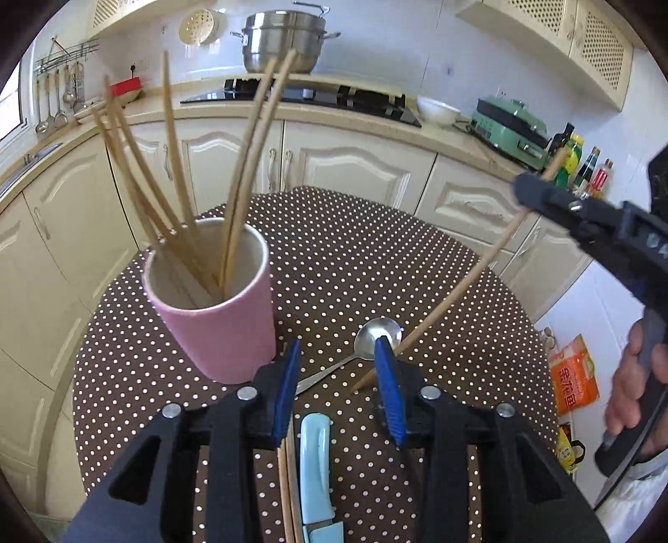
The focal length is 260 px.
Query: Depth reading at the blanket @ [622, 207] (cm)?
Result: No blanket in view
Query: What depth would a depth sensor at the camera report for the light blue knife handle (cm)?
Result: 15.3
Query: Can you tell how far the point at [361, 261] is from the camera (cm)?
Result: 31.7
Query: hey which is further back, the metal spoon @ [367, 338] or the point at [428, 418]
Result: metal spoon @ [367, 338]
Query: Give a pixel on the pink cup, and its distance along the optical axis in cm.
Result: [217, 316], 12.6 cm
